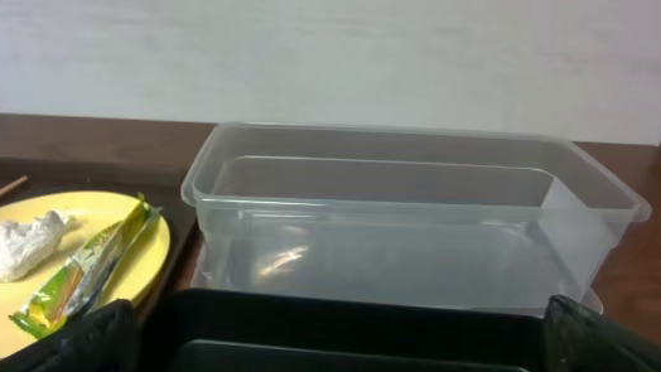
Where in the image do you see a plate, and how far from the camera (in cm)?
x=8, y=293, 30.2 cm

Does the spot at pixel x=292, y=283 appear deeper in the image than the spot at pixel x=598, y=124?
no

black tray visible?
yes

